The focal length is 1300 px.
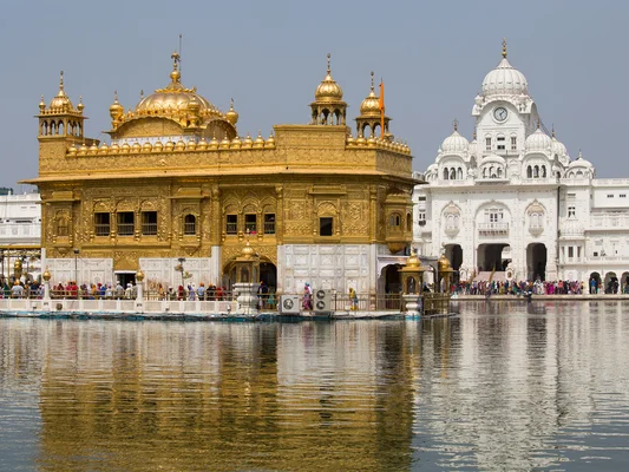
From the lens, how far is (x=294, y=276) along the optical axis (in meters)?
40.8

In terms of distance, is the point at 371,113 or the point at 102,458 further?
the point at 371,113

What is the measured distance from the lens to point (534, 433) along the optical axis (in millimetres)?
13893

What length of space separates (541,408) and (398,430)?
244cm

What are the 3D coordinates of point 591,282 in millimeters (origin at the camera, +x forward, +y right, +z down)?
(72035, 15407, 2590)

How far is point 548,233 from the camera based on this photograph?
78.2 m

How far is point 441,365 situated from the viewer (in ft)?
70.9

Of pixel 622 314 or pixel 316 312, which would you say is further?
pixel 622 314

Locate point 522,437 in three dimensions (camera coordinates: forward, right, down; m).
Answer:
(13.67, 2.19, 2.12)

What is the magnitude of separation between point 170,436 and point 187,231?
29.3 meters

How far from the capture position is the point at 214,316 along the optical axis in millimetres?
36892

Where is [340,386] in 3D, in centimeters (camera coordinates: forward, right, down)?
(1808, 36, 210)

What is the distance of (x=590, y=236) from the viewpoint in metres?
77.5

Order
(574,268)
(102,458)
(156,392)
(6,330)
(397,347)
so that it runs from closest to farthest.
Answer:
(102,458), (156,392), (397,347), (6,330), (574,268)

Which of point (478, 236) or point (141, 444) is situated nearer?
point (141, 444)

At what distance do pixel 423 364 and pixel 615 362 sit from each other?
3.30 metres

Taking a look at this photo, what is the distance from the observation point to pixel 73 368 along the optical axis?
20883 mm

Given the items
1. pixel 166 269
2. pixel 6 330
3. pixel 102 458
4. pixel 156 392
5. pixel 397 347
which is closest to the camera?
pixel 102 458

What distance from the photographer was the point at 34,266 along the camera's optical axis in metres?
69.0

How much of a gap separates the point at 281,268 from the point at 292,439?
27336 mm

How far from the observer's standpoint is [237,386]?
18.1m

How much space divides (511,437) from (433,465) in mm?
1790

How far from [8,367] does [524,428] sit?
10078 mm
